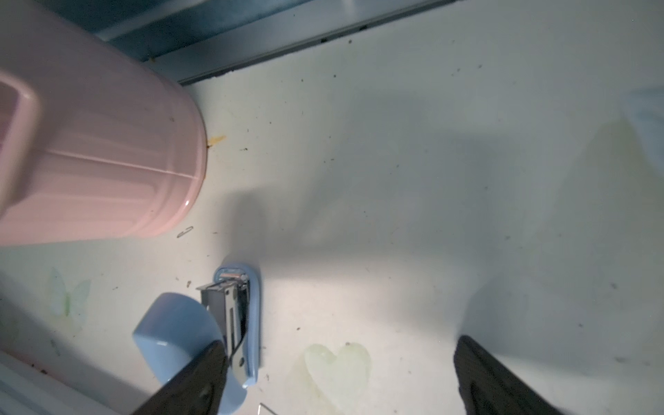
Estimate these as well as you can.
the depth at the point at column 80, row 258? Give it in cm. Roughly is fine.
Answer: Close to 16cm.
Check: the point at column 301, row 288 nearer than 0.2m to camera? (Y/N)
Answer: Y.
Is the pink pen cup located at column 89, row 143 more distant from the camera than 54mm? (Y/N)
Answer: Y.
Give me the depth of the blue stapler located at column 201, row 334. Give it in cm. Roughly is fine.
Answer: About 8cm.
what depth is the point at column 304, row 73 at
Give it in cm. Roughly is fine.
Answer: Around 12cm.
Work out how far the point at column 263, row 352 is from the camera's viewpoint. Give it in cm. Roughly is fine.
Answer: Depth: 12cm.
